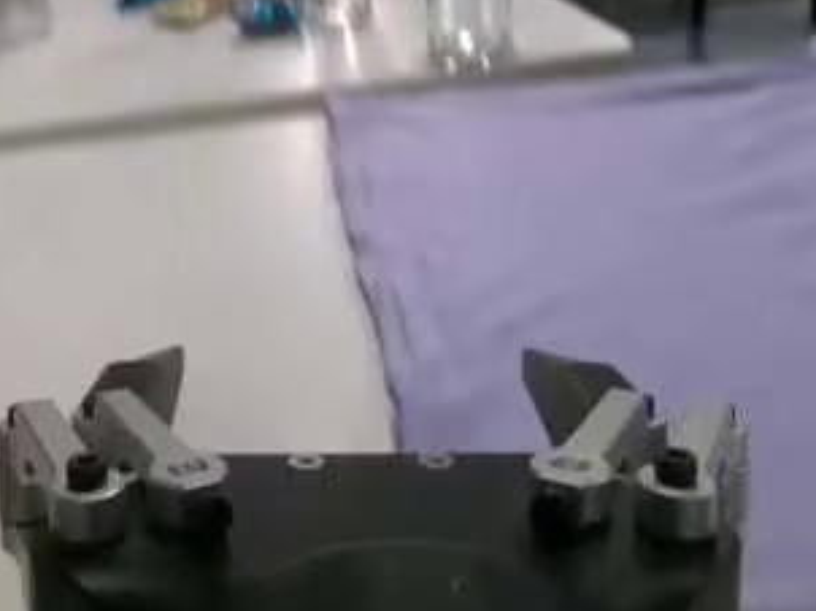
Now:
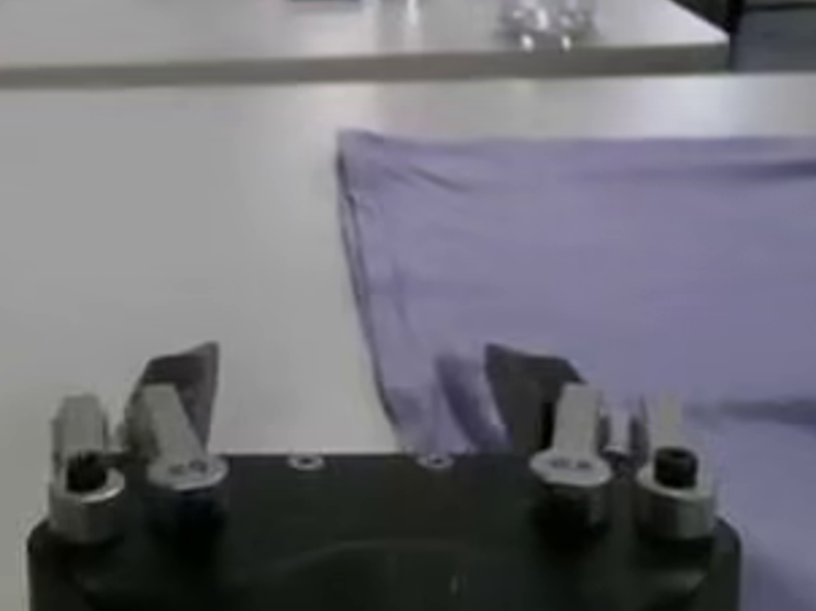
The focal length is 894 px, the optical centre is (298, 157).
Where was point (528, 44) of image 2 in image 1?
[452, 69]
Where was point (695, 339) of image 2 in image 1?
[571, 310]
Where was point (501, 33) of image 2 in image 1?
[430, 59]
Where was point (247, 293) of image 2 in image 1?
[192, 310]
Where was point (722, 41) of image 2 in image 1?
[629, 46]
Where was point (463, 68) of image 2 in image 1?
[395, 94]
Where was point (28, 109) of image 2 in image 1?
[0, 170]
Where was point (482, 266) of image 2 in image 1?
[395, 267]
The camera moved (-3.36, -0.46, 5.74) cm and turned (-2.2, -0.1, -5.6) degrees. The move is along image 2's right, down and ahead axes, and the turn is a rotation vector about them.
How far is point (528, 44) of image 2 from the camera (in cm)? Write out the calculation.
Match in image 1: (452, 69)
Lens distortion: small
With the camera's turn undone = (452, 69) rotated by (2.2, 0.1, 5.6) degrees = (464, 50)
Parallax in x = 464 - 528 = -64 px
Pixels from centre = 464 - 298 = 166 px
Depth = (focal length * move right - pixels from centre * move ahead) / parallax = (894 * (-3.36) - 166 * 5.74) / (-64) = (-3003.84 - 952.84) / (-64) = -3956.68 / (-64) = 61.8 cm
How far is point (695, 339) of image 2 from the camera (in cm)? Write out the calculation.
Match in image 1: (571, 310)
Lens distortion: small
With the camera's turn undone = (571, 310) rotated by (2.2, 0.1, 5.6) degrees = (556, 301)
Parallax in x = 556 - 695 = -139 px
Pixels from centre = 556 - 298 = 258 px
Depth = (focal length * move right - pixels from centre * move ahead) / parallax = (894 * (-3.36) - 258 * 5.74) / (-139) = (-3003.84 - 1480.92) / (-139) = -4484.76 / (-139) = 32.3 cm
